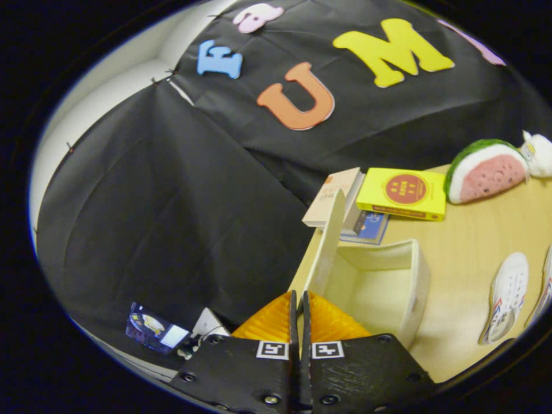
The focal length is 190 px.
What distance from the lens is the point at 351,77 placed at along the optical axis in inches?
18.28

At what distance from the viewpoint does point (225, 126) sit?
2.937 feet

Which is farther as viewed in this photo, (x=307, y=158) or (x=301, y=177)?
(x=301, y=177)

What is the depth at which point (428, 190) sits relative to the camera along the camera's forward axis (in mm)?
394

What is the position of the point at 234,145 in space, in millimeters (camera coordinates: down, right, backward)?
(-378, -232, -935)

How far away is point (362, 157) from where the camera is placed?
715mm

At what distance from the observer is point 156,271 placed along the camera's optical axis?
70.4 centimetres

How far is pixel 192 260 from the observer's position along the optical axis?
2.620ft

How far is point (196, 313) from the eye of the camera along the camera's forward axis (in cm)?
75.5

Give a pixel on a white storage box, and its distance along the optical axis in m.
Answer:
[413,287], 0.196 m

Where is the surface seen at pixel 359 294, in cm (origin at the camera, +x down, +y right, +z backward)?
(26.3, 20.9, -39.6)

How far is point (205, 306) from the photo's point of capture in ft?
2.570

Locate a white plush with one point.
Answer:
[542, 153]

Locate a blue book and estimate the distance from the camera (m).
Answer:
[371,227], 0.506 m

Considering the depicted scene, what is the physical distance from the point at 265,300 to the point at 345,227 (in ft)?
2.362

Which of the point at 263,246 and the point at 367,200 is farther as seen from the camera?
the point at 263,246

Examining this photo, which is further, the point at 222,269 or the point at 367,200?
the point at 222,269

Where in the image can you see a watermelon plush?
[485,169]

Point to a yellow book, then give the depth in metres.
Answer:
(401, 193), 0.439 metres

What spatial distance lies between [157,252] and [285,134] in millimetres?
890

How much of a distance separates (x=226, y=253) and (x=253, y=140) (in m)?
0.675

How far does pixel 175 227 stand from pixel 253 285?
0.523 metres

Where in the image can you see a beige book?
(328, 196)
